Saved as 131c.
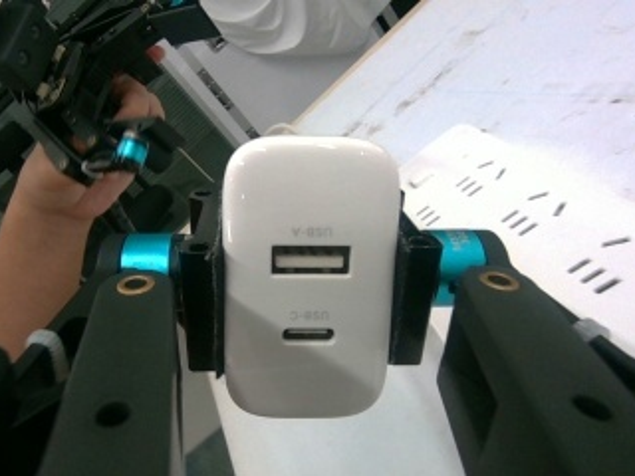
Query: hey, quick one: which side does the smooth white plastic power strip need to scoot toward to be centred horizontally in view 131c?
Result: left
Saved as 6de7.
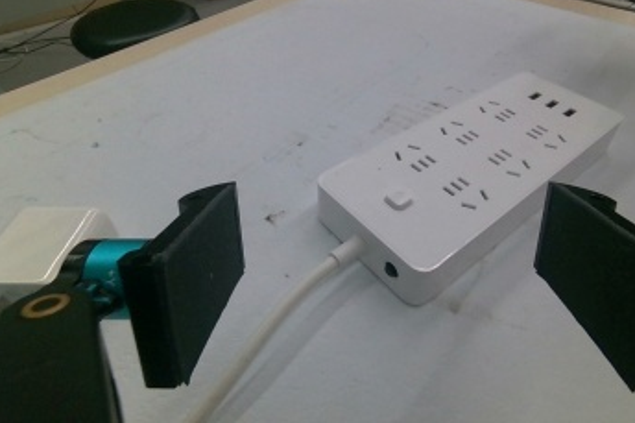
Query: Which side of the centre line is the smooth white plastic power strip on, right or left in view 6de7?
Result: right
